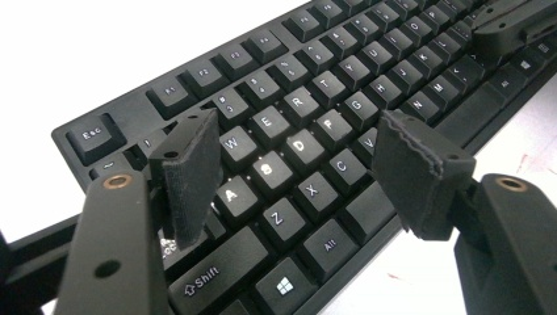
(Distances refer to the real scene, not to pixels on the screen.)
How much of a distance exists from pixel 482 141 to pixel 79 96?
214mm

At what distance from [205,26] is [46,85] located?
0.309 feet

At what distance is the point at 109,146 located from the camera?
0.121m

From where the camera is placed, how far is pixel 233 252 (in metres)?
0.108

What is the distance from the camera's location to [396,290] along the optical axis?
126mm

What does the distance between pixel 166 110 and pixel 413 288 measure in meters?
0.137

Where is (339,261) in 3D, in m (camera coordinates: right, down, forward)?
(0.024, 0.041, 0.112)

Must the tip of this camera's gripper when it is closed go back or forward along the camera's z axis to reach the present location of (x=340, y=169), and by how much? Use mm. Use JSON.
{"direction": "forward", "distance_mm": 19}

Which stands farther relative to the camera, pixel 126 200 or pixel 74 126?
pixel 74 126

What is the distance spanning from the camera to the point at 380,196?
0.410ft

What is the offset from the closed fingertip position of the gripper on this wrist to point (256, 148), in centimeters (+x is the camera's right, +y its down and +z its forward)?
(-1.4, 0.1, 1.8)

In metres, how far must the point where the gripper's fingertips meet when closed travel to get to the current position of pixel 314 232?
0.037

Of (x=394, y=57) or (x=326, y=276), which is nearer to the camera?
(x=326, y=276)

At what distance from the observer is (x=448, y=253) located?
0.135 meters

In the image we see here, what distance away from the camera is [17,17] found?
167mm

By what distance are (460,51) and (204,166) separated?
6.59 inches

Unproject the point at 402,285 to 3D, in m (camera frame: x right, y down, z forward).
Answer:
(0.056, 0.057, 0.127)

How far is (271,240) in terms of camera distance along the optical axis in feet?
0.376

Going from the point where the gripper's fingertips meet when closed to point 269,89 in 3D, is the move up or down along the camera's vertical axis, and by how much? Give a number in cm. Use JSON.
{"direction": "up", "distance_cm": 2.8}

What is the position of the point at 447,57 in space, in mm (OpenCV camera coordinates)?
(97, -58, 163)

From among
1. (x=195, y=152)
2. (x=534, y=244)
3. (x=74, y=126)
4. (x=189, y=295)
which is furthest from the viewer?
(x=74, y=126)

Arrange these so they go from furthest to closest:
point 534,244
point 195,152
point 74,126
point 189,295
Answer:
point 74,126
point 189,295
point 195,152
point 534,244

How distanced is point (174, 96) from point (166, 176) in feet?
0.239

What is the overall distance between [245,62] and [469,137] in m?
0.121

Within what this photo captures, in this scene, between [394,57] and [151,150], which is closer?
[151,150]

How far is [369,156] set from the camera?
13.1cm

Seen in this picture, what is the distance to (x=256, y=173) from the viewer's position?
4.78 inches
